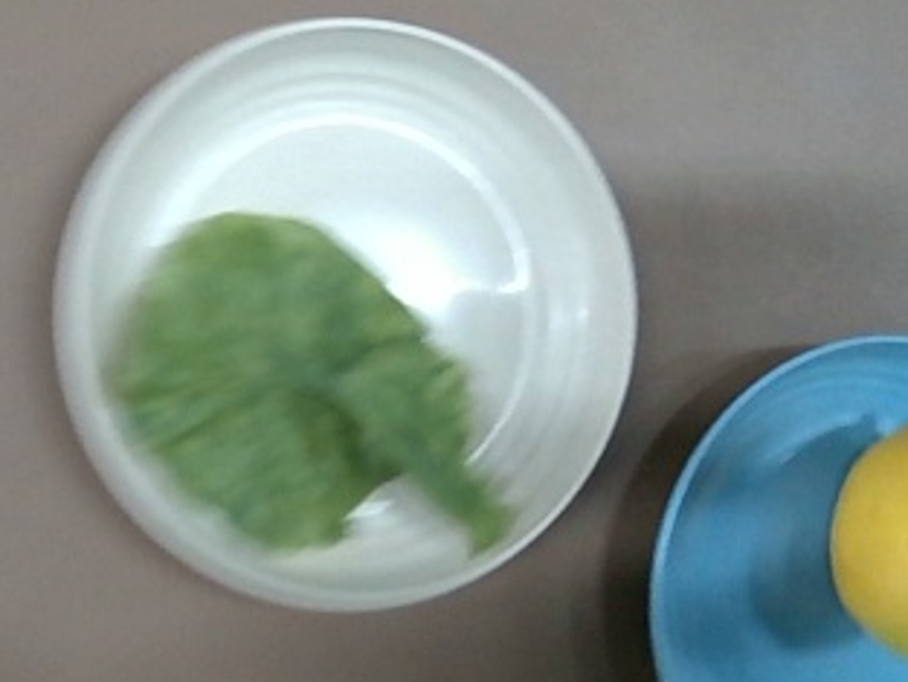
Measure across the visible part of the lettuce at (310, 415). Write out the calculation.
Real size ≈ 9.9 cm
Endpoints: (214, 512), (413, 313)
Size in the image = √((413 − 214)² + (512 − 313)²) = 281 px
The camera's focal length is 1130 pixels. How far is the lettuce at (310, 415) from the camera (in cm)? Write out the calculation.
Depth = focal length × real size / size in the image = 1130 × 9.9 / 281 = 39.8 cm
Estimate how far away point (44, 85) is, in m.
0.381
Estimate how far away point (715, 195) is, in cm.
43.6
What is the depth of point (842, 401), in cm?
43.4
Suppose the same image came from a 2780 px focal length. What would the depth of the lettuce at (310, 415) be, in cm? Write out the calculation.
Depth = focal length × real size / size in the image = 2780 × 9.9 / 281 = 97.9 cm
